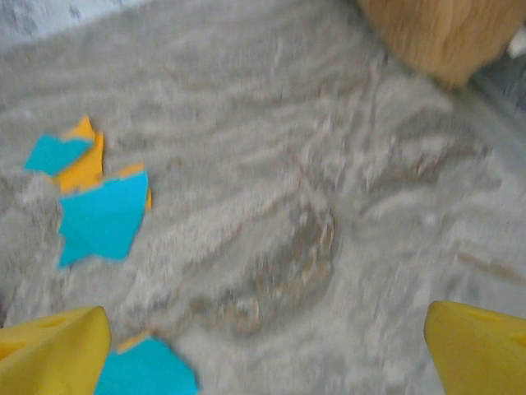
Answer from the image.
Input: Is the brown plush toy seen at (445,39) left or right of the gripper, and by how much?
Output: right 13 cm
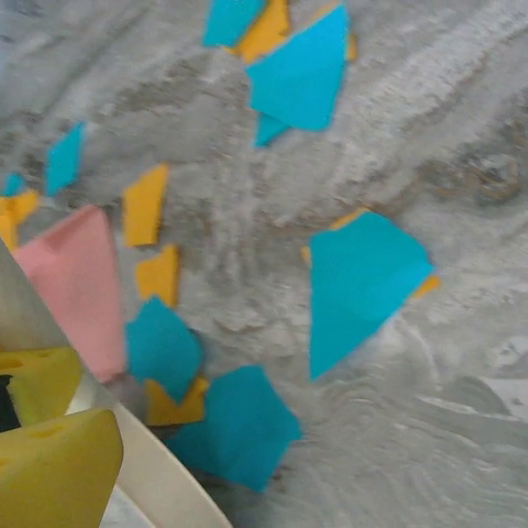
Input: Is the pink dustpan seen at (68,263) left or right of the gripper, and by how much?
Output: left 22 cm
